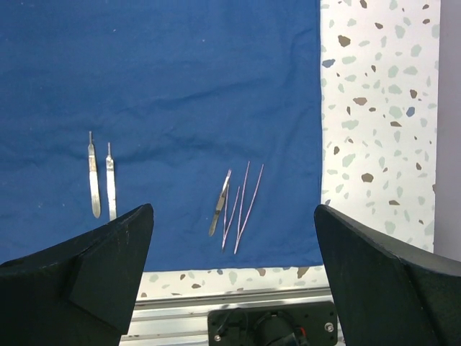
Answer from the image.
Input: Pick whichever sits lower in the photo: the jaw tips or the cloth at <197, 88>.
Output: the jaw tips
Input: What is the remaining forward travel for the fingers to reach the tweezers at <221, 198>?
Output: 15.2 cm
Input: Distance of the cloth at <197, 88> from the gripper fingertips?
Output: 28.1 cm
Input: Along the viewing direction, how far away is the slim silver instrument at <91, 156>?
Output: 38.5 cm
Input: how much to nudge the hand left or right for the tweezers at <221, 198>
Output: 2.0 cm to the left
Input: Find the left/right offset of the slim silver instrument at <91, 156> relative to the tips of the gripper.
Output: 19.6 cm to the left
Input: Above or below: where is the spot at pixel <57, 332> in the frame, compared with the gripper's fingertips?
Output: below
